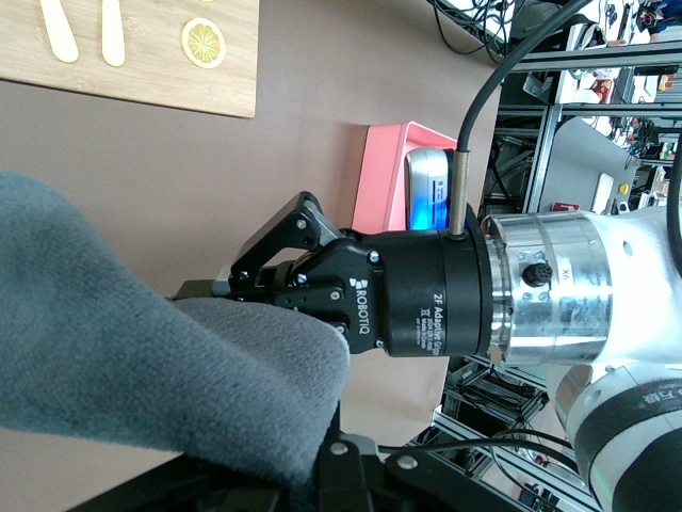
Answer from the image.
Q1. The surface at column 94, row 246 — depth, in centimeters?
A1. It's 13.0 cm away.

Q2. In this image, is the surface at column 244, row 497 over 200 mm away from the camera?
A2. No.

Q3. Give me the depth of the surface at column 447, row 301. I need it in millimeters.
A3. 259 mm, roughly.

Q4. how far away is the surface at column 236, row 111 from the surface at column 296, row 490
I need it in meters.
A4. Best guess: 0.601 m.

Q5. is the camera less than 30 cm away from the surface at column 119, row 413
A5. Yes.

